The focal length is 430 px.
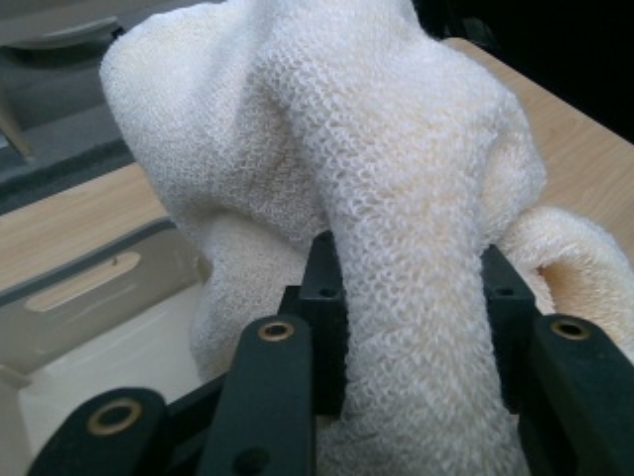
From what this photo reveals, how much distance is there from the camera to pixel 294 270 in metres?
0.12

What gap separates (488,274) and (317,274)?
0.113 ft

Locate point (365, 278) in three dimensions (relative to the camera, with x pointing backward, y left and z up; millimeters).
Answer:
(-79, -9, -8)

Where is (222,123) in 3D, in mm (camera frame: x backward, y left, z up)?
(-108, 23, 28)

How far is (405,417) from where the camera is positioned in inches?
2.84

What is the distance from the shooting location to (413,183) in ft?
0.26

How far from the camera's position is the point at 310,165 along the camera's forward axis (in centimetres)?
8.9

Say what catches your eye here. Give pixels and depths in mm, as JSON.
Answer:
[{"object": "towel", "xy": [411, 199], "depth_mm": 79}]

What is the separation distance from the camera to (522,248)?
10.5 cm

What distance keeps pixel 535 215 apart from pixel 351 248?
0.198 ft

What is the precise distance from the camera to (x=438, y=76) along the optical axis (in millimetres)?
91

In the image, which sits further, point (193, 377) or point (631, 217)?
point (631, 217)

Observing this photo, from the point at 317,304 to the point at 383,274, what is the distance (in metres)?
0.01

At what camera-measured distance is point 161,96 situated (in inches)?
5.21

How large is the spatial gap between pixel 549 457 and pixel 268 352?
48 millimetres

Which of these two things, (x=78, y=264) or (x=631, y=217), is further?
(x=631, y=217)

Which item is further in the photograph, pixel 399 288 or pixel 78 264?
pixel 78 264

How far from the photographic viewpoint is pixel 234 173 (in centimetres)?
10.9
